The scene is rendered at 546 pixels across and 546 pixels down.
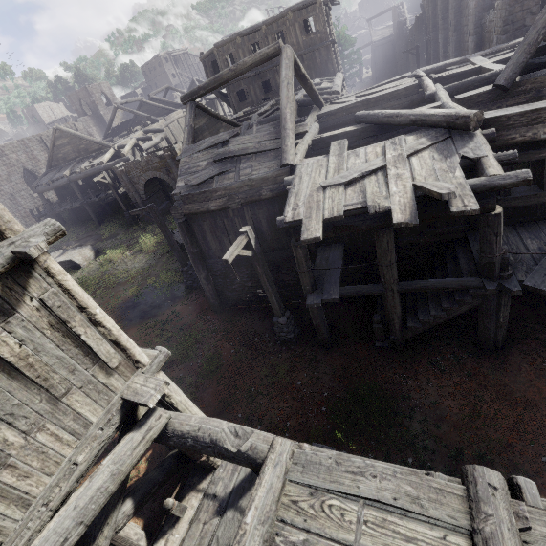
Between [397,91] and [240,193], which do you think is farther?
[397,91]

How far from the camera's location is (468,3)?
19.1m

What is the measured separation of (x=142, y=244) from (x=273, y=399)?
16257mm

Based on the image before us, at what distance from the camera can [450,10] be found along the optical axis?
70.2 feet

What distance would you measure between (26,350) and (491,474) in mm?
5540

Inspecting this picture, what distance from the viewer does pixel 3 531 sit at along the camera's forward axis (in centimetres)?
365

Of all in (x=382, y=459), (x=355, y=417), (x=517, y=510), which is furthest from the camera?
(x=355, y=417)

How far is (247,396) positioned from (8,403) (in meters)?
7.11

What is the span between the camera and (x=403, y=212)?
6339 millimetres

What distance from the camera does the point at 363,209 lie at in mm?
7092

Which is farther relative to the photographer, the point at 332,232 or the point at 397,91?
the point at 397,91

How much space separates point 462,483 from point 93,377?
16.4ft

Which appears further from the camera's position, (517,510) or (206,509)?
(206,509)

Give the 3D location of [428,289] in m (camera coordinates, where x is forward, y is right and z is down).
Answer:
(8.17, 4.11, 0.40)

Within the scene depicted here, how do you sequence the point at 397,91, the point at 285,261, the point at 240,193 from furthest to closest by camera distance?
the point at 397,91 → the point at 285,261 → the point at 240,193

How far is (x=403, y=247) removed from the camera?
33.0 feet

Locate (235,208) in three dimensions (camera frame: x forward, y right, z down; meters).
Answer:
(10.70, -1.32, -2.29)

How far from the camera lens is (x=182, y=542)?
19.3 feet

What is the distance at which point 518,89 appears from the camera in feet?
29.0

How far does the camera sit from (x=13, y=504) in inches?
147

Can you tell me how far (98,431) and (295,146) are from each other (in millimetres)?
10414

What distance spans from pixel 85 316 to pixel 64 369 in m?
0.78

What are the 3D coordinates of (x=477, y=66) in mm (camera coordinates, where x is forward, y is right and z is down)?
(11685, 7882, -7997)
